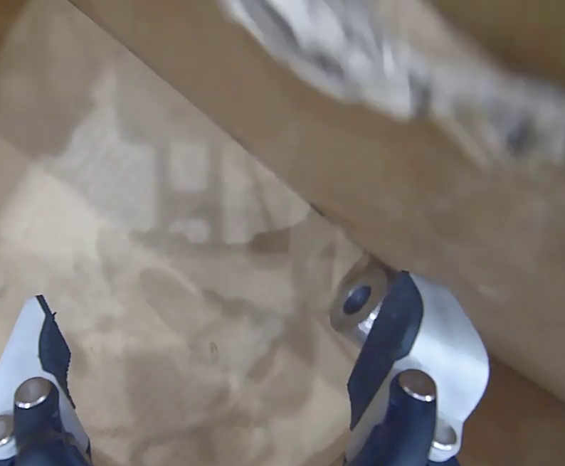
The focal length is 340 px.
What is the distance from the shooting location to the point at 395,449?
6.6 centimetres

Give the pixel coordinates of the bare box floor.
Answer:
[186,285]

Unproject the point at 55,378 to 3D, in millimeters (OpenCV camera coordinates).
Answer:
(-61, 40, 81)

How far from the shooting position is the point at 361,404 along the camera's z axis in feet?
0.295

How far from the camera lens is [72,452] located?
6.1 centimetres

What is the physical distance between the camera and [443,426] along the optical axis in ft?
0.251

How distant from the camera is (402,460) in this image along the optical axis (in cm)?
6.5

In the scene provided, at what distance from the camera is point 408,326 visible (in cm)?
8.8

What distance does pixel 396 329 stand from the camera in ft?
0.303

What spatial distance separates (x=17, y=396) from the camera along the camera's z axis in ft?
0.226

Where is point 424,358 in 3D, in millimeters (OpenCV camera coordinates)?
(33, 30, 83)
